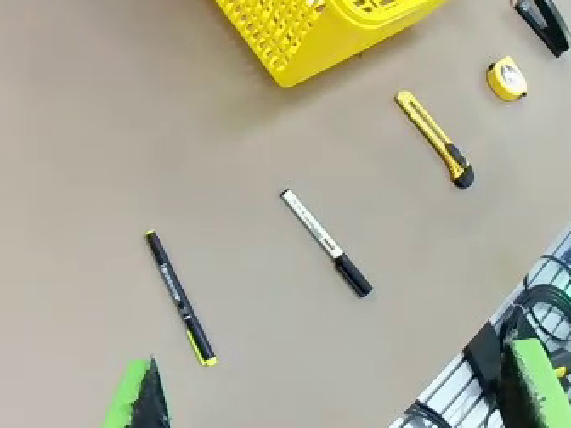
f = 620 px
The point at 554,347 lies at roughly 92.0 centimetres from the camera.
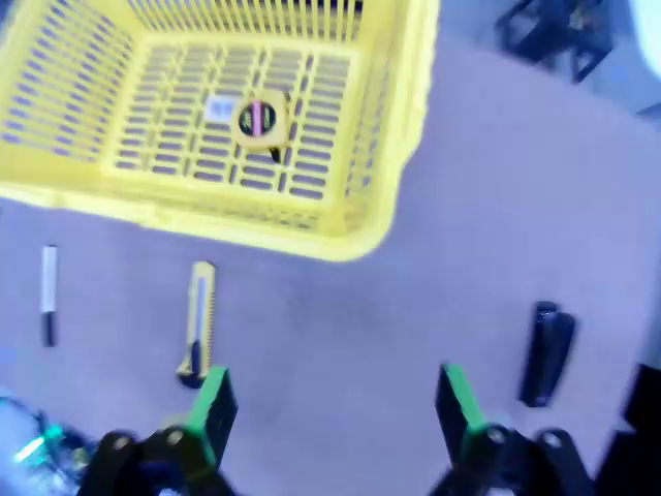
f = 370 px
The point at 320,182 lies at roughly 37.9 centimetres from the camera.
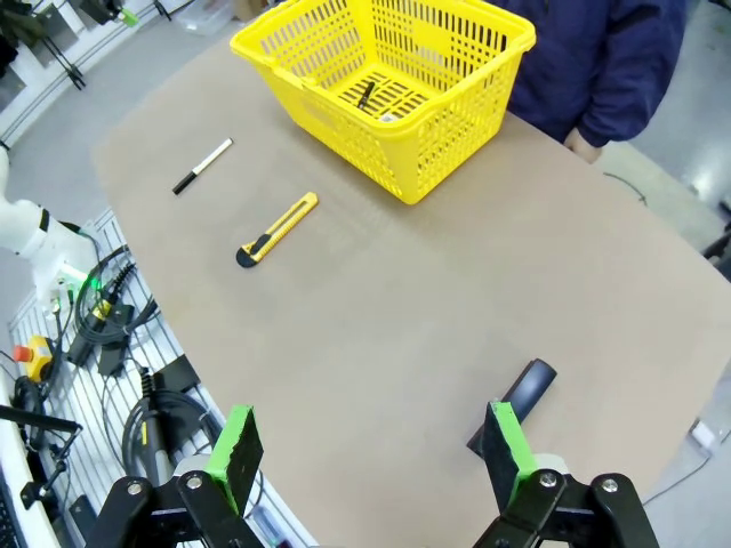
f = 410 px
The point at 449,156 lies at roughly 49.6 centimetres from the camera.
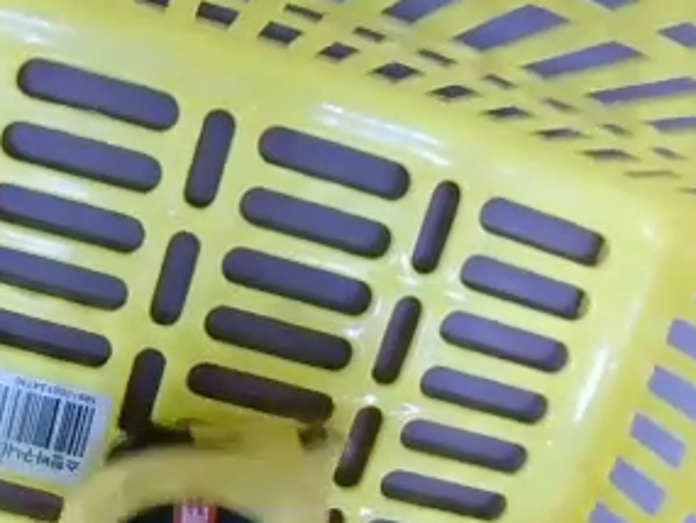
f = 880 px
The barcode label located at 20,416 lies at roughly 19.0 centimetres from the camera.
